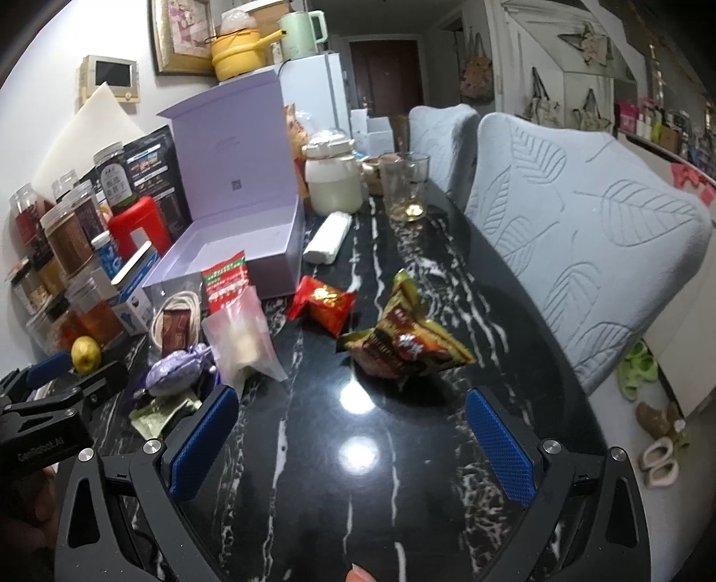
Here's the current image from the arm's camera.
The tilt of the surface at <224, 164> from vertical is 10 degrees.
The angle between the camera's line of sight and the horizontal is 38 degrees.
